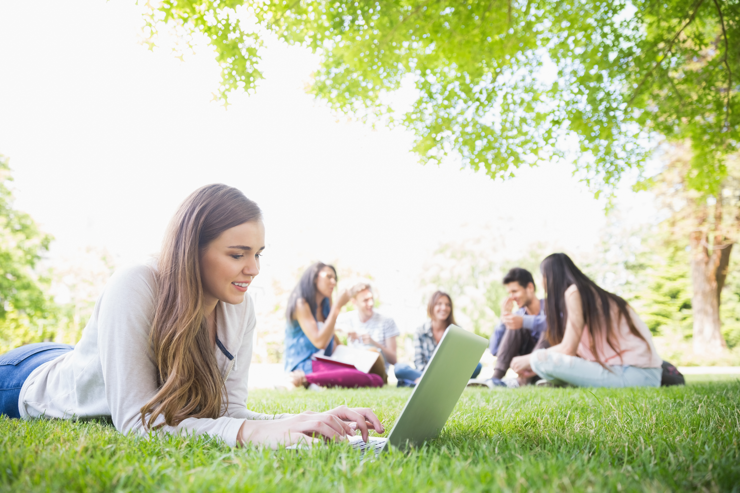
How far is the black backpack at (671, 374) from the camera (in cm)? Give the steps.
Edge pixels: (663, 360), (663, 386)
True span ≈ 29.6 cm
Apparent span = 386 − 360 = 26 px
Focal length ≈ 490 px
Depth = focal length × true span / apparent span = 490 × 29.6 / 26 = 557.8 cm
